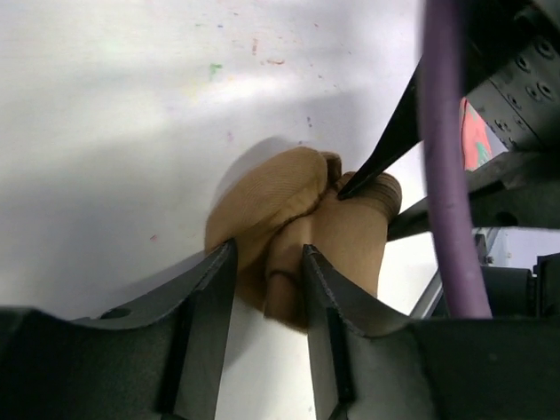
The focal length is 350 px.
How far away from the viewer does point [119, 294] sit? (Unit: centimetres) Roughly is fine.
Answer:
12 centimetres.
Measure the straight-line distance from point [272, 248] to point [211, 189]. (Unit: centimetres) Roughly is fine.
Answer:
4 centimetres.
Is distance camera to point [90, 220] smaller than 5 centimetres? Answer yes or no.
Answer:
No.
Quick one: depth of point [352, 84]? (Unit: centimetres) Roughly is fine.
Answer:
24 centimetres.
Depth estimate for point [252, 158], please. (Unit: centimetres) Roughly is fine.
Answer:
17 centimetres.
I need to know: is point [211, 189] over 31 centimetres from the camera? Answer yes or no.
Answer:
No.
